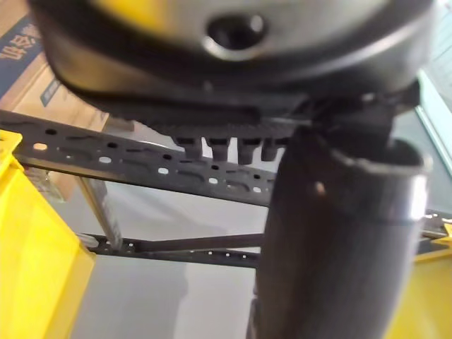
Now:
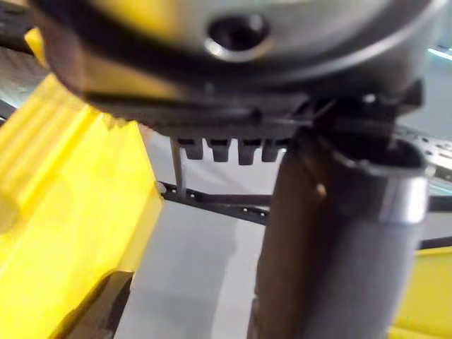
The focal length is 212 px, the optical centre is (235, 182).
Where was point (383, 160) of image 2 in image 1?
on the gripper
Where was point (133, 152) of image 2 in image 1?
[42, 228]
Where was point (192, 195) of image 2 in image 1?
[131, 245]
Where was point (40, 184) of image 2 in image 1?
out of view
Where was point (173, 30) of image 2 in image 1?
moved
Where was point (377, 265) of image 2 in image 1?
moved
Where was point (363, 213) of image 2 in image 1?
on the gripper
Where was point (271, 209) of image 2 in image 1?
on the gripper
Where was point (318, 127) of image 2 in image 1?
on the gripper
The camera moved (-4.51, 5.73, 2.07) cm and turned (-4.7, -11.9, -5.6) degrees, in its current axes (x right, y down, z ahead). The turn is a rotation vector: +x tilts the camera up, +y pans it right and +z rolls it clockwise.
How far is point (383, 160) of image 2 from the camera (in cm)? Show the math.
Same point in image 1: it moves with the camera, so can't triangulate
Estimated depth ~ 4.7 cm
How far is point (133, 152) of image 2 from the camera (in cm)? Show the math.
Same point in image 1: (42, 228)
Lens distortion: small
With the camera's turn undone = (42, 228) rotated by (4.7, 11.9, 5.6) degrees = (110, 191)
Disparity in y = 191 - 152 = 39 px
Pixels from centre = 191 - 182 = 9 px
Depth = (focal length * move down - pixels from centre * move ahead) / disparity = (212 * 5.73 - 9 * 2.07) / 39 = (1214.76 - 18.63) / 39 = 1196.13 / 39 = 30.7 cm
